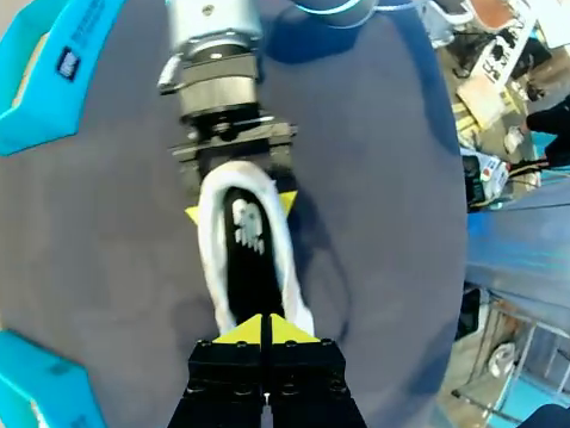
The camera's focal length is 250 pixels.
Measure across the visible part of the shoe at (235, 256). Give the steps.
Actual size: about 8.4 cm
Edge pixels: (202, 266), (290, 242)
Size in pixels = sqrt((290 - 202)^2 + (266 - 242)^2) = 91 px
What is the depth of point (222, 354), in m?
0.082
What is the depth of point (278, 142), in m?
0.242
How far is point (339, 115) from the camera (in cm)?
32.1
